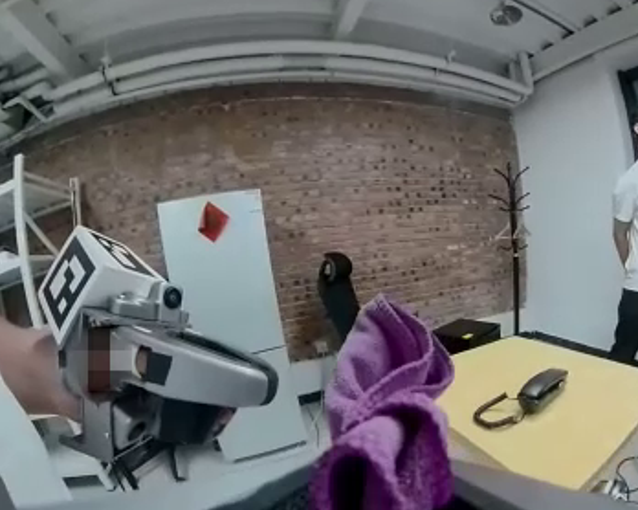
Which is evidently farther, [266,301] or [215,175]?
[215,175]

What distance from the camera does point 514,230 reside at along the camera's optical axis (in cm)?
197.4

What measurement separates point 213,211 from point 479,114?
262.4 cm

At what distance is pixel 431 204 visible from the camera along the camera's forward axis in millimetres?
2324

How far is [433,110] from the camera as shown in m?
2.36

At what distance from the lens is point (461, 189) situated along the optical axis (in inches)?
93.57

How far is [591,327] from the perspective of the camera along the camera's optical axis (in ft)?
5.61

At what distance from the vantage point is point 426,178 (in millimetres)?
2321

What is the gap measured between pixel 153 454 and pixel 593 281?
12.317 ft

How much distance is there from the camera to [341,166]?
2195 mm

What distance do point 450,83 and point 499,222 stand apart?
1.39m

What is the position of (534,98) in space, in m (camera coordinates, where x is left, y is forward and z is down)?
(-2.041, 2.204, -1.729)

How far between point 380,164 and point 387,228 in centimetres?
53.3

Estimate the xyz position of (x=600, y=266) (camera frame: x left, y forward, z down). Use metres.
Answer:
(-2.379, 1.655, -0.040)

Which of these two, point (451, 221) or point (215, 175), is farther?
point (451, 221)

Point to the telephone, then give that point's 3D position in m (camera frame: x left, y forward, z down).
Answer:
[532,393], at (-0.430, 0.404, 0.266)

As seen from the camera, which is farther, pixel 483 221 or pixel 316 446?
pixel 483 221

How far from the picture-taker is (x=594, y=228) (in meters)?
1.71
